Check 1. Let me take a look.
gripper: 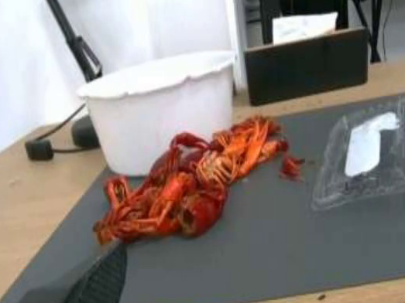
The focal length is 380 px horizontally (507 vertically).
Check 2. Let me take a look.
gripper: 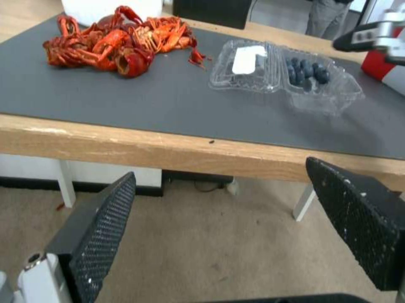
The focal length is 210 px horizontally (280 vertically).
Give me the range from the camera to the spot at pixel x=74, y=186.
1.071 metres
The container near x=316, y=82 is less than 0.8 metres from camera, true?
Yep
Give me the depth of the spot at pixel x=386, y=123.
0.325 metres
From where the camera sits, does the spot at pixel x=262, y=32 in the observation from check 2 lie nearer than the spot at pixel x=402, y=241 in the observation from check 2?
Nope
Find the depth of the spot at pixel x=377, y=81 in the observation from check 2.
0.500 metres
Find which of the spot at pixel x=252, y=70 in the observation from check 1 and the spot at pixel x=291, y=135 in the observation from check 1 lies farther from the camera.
The spot at pixel x=252, y=70 in the observation from check 1
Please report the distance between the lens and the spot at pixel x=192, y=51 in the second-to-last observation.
0.856 metres
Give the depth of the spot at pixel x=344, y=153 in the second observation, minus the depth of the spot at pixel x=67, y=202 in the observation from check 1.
-0.258 metres
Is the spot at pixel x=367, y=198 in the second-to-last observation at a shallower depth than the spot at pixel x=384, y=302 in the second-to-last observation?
Nope
